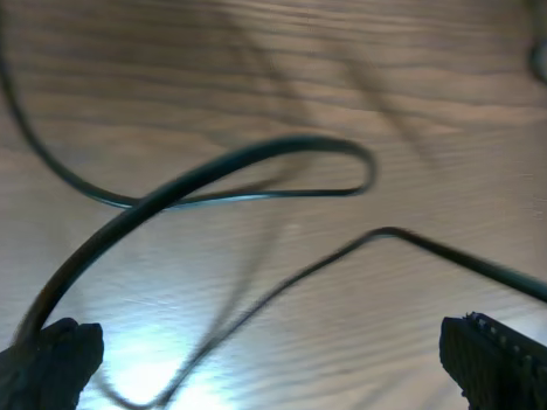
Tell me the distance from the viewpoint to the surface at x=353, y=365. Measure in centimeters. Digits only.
26.9
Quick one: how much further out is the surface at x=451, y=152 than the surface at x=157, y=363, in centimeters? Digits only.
8.5
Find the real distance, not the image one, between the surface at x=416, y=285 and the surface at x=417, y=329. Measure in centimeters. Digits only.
3.5
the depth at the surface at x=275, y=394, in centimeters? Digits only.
24.7
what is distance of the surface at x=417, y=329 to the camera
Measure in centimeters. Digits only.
29.2
